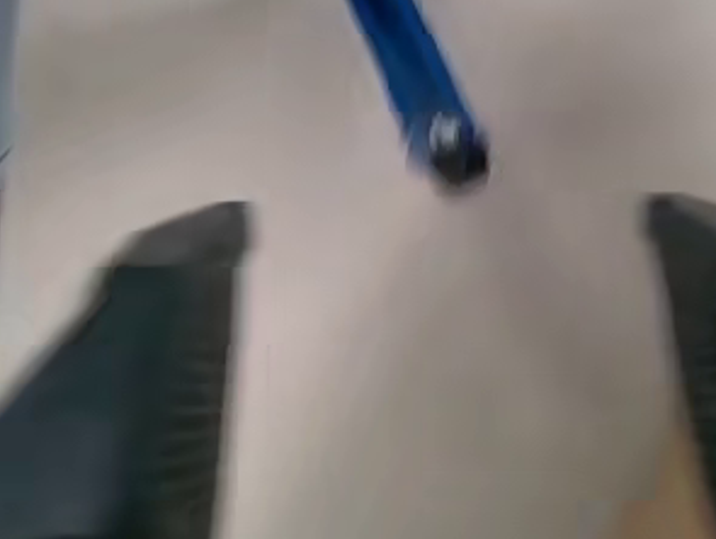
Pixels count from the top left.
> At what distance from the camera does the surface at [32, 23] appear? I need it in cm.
27.0 cm, roughly.
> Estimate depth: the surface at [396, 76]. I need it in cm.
Somewhere near 20.1 cm.
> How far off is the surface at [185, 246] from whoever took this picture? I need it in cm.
That's 8.8 cm.
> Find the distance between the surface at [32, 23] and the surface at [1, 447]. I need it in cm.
22.9 cm
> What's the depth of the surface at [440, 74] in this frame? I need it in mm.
Looks like 198 mm.
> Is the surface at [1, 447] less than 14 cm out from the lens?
Yes
